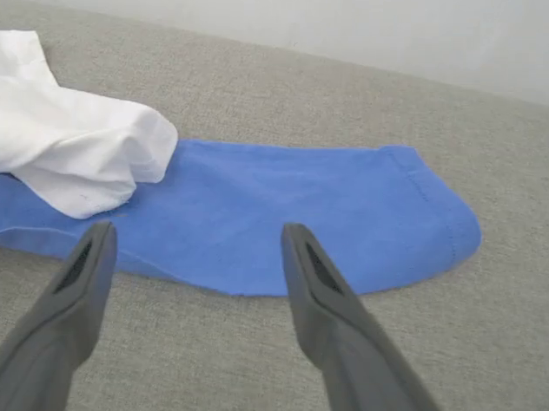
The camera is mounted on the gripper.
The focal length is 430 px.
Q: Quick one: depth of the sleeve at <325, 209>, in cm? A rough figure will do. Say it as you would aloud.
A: Twenty-six centimetres.
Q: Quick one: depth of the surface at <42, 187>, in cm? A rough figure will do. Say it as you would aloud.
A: Twenty centimetres.
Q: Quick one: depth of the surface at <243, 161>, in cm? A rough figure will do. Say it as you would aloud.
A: Twenty-seven centimetres.
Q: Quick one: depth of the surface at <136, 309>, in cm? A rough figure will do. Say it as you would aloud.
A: Twenty centimetres.
